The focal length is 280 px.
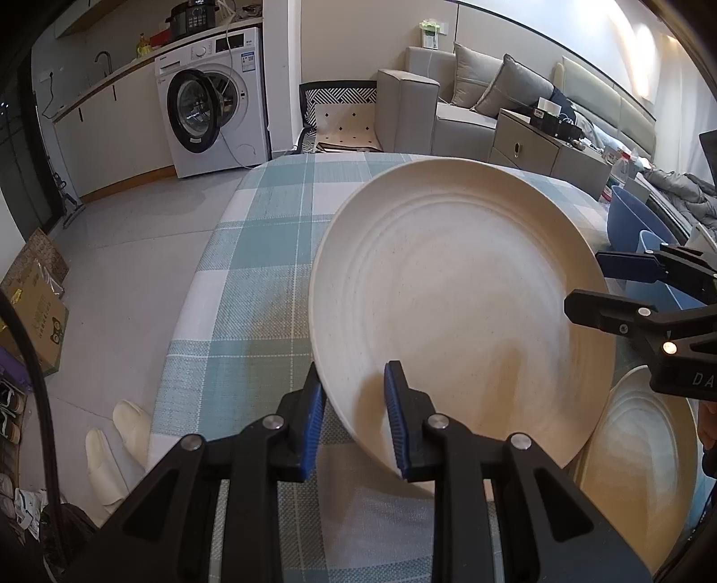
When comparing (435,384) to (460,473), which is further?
(435,384)

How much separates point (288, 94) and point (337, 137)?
691mm

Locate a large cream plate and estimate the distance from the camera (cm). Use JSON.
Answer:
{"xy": [448, 292], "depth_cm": 16.4}

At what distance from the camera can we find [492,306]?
0.163 m

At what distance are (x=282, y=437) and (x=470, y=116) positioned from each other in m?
1.658

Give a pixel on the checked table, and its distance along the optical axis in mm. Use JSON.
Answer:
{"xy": [260, 278], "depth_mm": 216}

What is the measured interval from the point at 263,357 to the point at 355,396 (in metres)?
0.077

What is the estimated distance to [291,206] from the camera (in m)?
0.289

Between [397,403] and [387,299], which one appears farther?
[387,299]

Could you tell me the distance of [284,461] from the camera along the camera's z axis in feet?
0.214

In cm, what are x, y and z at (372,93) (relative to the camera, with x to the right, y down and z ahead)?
(12.6, -155.7, 168.0)

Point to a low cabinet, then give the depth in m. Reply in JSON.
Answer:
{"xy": [537, 143], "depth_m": 0.682}

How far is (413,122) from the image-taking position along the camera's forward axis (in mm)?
1128

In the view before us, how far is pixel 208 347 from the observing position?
17.1cm

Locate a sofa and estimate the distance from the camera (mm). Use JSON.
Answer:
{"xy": [464, 133], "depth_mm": 1127}

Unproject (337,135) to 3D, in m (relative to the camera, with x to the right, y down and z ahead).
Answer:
(-0.147, -1.297, 1.928)

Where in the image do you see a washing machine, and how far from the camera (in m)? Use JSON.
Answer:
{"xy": [215, 112], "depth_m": 0.997}

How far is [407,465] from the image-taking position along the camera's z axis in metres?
0.065

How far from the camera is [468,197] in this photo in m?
0.179

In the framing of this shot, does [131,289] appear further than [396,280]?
Yes

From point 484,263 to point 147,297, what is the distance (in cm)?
111.8

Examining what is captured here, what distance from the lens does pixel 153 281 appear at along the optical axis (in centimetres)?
89.6
